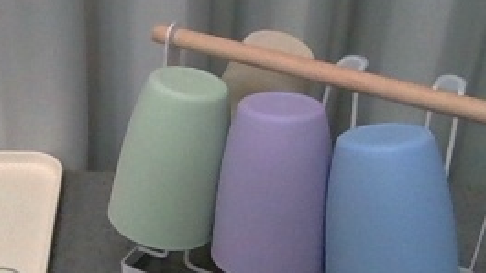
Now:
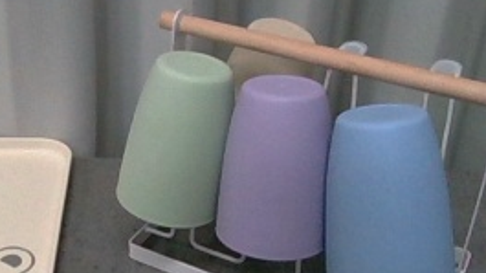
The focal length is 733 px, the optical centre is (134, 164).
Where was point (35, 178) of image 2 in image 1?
[25, 194]
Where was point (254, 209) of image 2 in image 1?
[250, 233]
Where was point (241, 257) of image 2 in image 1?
out of view
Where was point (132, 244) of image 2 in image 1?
[125, 265]
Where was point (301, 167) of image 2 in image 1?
[300, 189]
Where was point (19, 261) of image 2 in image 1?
out of view
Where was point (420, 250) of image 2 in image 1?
out of view
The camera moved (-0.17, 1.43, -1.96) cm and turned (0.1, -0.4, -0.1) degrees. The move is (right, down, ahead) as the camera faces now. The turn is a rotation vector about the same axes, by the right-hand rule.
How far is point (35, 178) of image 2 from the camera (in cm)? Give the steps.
In image 1: (25, 194)
Lens distortion: small
With the camera's turn undone = (25, 194) rotated by (-0.1, 0.4, 0.1) degrees = (30, 195)
Disparity in y = 195 - 178 = 17 px
Pixels from centre = 195 - 164 = 31 px
Depth = (focal length * move down - pixels from centre * move ahead) / disparity = (733 * 1.43 - 31 * (-1.96)) / 17 = (1048.19 - (-60.76)) / 17 = 1108.95 / 17 = 65.2 cm
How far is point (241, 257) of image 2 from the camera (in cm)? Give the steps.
In image 1: out of view, so can't triangulate
Estimated depth ≈ 54.8 cm
